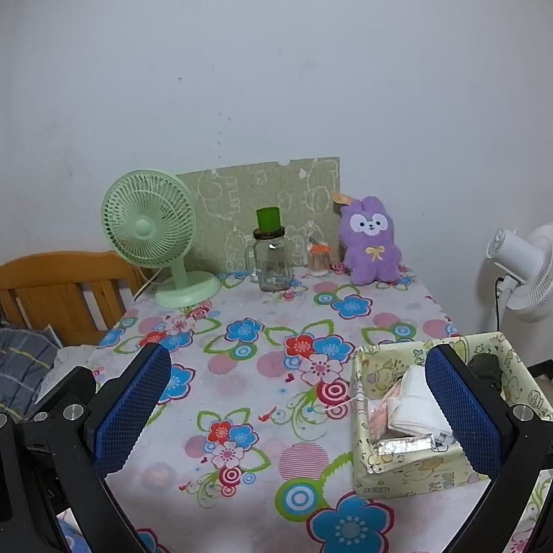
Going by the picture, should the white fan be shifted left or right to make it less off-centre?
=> left
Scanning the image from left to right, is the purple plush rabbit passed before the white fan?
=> yes
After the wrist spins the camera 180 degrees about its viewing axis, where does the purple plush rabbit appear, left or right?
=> left
